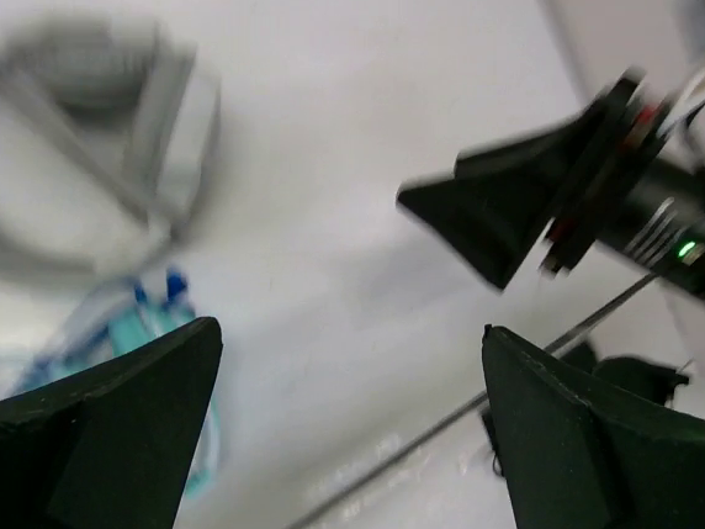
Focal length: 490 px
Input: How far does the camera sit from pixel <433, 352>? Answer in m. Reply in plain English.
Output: Looks like 0.493m.
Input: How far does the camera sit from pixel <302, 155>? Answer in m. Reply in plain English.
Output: Looks like 0.471m.
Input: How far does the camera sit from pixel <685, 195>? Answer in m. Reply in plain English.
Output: Looks like 0.222m.
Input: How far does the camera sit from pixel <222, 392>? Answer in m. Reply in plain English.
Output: Looks like 0.392m.
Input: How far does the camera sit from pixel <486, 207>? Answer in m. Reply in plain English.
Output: Looks like 0.243m.
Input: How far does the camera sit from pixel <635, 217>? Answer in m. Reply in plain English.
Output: Looks like 0.229m.
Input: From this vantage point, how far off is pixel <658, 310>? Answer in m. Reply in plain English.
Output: The depth is 0.678m.
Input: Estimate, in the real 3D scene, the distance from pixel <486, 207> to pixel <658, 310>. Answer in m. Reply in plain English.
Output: My estimate is 0.582m.
